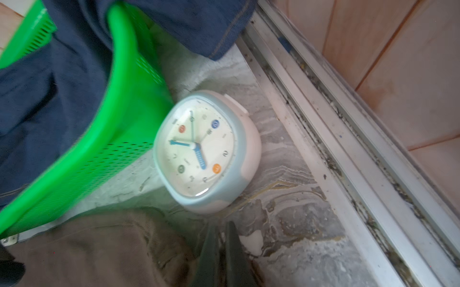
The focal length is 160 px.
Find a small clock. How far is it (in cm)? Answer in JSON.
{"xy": [206, 146], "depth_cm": 14.4}
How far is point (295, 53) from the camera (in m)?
0.207
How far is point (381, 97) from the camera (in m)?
0.142
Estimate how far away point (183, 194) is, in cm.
14.1
